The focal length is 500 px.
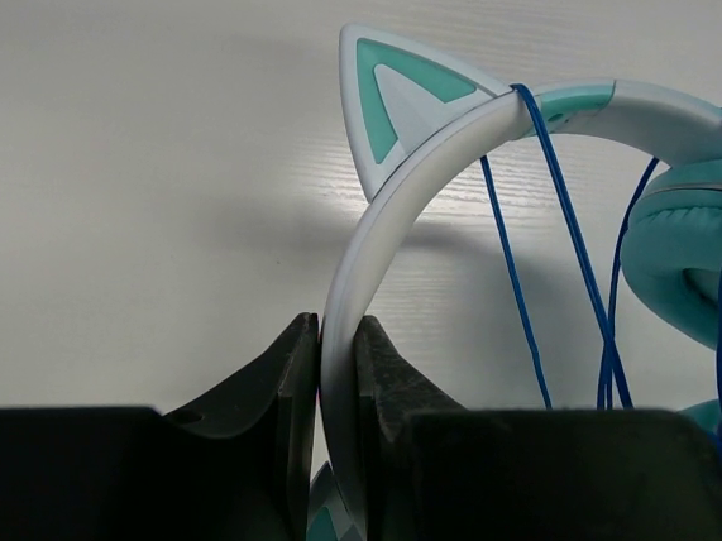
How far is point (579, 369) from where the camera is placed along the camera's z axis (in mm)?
251

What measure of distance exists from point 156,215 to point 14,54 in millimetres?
99

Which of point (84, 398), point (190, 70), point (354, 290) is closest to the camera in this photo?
point (354, 290)

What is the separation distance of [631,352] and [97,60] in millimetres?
302

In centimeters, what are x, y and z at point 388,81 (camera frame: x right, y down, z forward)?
(0.8, -5.3, 14.0)

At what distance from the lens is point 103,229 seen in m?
0.22

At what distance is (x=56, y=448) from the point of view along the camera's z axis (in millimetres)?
32

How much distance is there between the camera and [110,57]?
23.1cm

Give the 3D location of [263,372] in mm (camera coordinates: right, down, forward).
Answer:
(-19, 20, 98)

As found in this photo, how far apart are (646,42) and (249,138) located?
22.6 cm

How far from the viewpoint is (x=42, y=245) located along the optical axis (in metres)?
0.22

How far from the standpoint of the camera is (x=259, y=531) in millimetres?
66

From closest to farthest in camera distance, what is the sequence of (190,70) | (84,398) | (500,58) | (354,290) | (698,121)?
(354,290) → (698,121) → (84,398) → (190,70) → (500,58)

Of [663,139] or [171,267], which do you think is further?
[171,267]

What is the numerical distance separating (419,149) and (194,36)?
16.6 centimetres

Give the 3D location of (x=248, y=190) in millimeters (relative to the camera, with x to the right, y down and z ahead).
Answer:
(-54, -38, 235)

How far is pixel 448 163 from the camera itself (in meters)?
0.13

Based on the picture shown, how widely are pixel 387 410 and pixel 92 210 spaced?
0.20 metres

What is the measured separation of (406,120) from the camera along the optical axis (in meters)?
0.14

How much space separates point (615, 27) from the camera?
0.896 ft

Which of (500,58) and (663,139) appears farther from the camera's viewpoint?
(500,58)

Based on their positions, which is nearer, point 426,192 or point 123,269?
point 426,192

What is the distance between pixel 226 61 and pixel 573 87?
0.553 ft
